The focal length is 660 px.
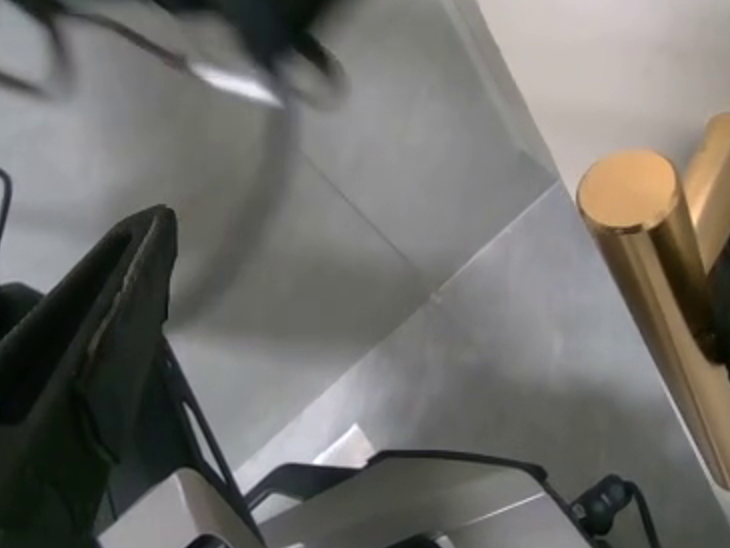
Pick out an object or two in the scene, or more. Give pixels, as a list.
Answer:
- handle (685, 287)

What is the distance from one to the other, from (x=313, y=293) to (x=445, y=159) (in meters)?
0.239

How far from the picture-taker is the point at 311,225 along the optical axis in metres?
0.770

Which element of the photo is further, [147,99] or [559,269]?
[559,269]

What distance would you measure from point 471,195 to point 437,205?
0.167 feet

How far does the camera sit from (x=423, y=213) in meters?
0.835

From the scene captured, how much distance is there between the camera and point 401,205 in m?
0.808

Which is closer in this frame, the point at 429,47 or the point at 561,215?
the point at 429,47

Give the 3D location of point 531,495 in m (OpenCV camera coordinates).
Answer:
(0.132, 0.175, 0.523)

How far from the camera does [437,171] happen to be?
0.792 metres

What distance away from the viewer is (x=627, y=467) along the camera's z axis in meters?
0.739

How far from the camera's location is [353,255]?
32.80 inches

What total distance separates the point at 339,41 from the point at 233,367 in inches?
17.92

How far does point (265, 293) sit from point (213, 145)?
0.228m

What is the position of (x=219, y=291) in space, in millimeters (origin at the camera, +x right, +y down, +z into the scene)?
(-172, 19, 780)

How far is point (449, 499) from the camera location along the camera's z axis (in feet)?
1.830

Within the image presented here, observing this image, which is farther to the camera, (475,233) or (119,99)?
(475,233)

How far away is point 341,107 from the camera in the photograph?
2.213 feet
